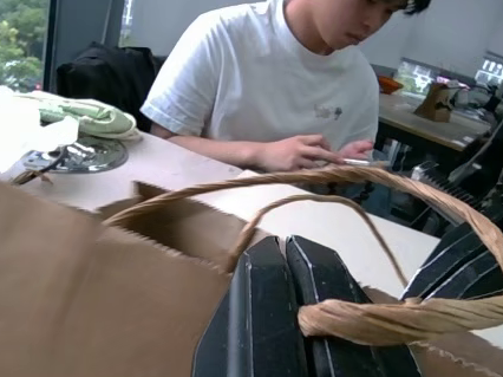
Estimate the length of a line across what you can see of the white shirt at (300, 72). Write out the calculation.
Physical size ≈ 43.3 cm
Opposite edges: (166, 62), (375, 79)
Size in the image = √((375 - 166)² + (79 - 62)²) = 210 px
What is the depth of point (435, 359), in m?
0.086
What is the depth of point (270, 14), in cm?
86.4
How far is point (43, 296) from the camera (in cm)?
11.2
